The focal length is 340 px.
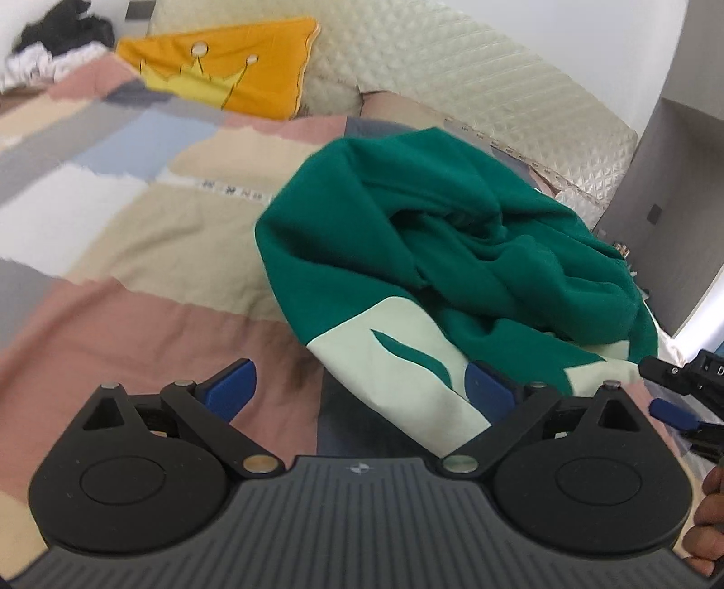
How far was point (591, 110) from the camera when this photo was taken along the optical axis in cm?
80.8

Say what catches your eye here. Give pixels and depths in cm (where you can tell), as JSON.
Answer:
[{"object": "sweatshirt", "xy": [435, 254]}, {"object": "cushion", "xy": [226, 73], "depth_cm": 63.1}]

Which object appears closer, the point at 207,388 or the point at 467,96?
the point at 207,388

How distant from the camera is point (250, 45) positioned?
2.124 ft

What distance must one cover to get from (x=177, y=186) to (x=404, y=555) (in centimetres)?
38.4

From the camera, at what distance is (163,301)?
0.20m

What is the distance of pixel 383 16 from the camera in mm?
717

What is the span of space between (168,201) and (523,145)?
967 millimetres

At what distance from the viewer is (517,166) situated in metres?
0.80

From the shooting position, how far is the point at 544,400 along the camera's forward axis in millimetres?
82

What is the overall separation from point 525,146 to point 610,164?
1.189 ft

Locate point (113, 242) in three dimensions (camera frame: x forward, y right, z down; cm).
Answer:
(22.0, -20.5, -3.6)

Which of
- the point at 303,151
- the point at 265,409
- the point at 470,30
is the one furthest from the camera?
the point at 470,30

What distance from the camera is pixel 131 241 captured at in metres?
0.23

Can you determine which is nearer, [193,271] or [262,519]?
[262,519]

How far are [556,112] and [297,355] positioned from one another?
1.06 m

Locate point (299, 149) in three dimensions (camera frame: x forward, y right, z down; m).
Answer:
(0.509, -0.103, -0.219)

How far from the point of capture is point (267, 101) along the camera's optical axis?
659mm
